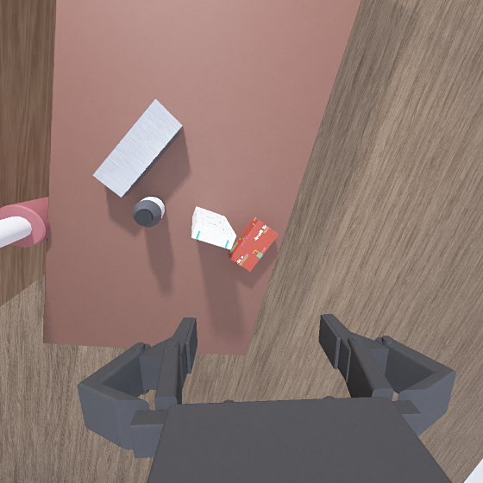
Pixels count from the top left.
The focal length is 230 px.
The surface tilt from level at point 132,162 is 0°.
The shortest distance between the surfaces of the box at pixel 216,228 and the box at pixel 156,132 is 12.5 centimeters.
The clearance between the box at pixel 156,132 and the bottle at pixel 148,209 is 2.9 centimeters.
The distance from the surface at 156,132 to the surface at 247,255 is 32.7 centimeters.
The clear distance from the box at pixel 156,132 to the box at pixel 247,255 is 25.0 centimeters.
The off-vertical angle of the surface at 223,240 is 90°.
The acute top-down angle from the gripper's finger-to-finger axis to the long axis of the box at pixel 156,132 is 46°.
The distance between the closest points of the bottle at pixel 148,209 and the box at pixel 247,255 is 18.4 centimeters.
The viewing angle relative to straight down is 22°.
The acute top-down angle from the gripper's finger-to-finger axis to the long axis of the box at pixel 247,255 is 53°.
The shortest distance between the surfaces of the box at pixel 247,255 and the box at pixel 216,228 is 5.6 centimeters.
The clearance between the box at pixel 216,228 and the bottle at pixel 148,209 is 6.3 centimeters.
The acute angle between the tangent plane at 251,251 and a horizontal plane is 0°.
